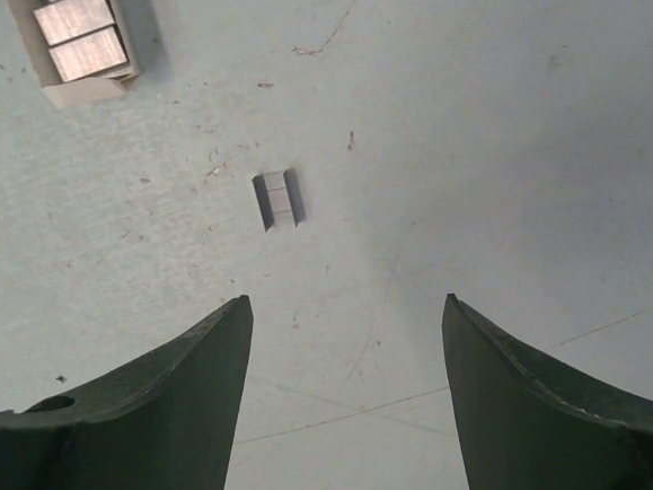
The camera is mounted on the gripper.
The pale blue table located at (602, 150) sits 0.18 m from the camera.
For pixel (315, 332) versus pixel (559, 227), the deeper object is pixel (315, 332).
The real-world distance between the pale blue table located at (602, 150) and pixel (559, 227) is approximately 0.03 m.
